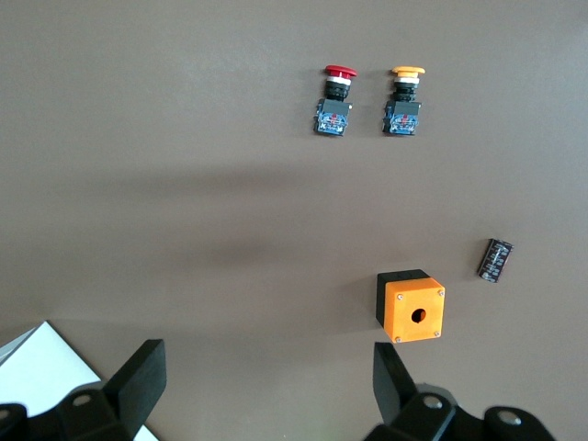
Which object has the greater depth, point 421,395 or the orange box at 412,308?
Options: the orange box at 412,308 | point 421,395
the orange box at 412,308

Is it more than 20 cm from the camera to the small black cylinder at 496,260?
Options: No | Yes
Yes

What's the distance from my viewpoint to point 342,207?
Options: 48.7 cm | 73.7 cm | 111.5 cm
48.7 cm

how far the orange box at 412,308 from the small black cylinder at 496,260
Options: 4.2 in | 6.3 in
6.3 in

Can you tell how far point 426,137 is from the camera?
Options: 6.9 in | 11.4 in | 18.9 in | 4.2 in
18.9 in

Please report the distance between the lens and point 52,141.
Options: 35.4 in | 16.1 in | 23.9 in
16.1 in

